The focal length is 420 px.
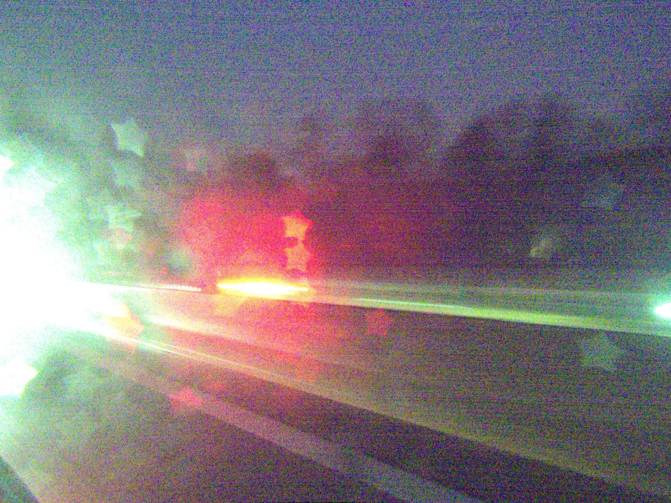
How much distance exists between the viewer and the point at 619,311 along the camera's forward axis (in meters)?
21.8

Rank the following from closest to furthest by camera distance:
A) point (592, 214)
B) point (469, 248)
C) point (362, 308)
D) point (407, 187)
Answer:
point (362, 308)
point (592, 214)
point (469, 248)
point (407, 187)

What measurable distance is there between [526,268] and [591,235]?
423cm

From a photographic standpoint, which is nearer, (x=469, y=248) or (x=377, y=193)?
(x=469, y=248)

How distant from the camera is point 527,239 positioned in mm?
29312

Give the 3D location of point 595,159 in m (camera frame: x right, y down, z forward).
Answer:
(22.18, -7.63, 36.42)

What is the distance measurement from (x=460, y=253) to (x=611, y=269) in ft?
31.5

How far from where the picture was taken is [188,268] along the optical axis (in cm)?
5150

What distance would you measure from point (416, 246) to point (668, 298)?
670 inches

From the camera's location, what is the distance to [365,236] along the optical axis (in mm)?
39492

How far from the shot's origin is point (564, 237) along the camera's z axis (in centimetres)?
2847

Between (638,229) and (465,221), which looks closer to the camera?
(638,229)

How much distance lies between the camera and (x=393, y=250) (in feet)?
119

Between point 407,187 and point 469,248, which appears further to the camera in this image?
point 407,187

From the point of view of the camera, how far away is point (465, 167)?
3609 cm

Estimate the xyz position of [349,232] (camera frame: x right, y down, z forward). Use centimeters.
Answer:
(137, -176, 4083)

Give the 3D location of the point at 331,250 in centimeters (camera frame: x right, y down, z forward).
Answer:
(-40, -10, 4004)

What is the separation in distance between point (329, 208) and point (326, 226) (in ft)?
20.9

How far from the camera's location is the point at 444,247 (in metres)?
32.9

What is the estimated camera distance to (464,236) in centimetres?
3236

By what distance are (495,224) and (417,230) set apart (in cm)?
694

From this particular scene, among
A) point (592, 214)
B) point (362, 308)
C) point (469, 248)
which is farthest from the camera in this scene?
point (469, 248)

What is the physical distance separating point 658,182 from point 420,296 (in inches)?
633
